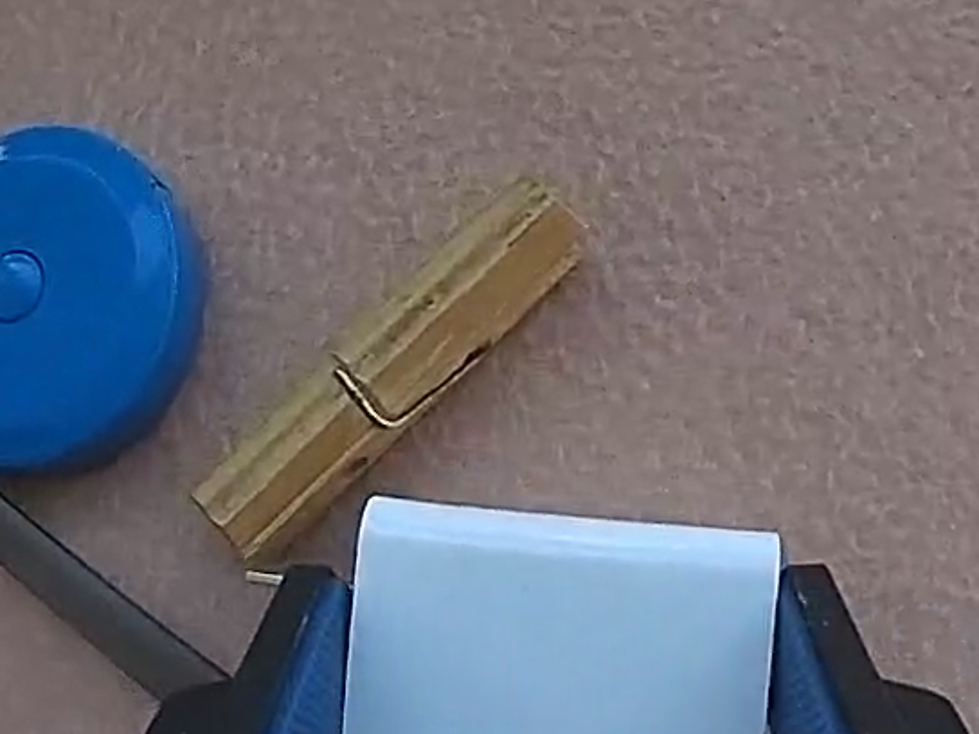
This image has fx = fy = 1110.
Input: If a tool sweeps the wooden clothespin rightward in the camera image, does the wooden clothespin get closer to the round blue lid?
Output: No.
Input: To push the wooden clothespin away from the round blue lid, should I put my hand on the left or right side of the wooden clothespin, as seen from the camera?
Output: Left.
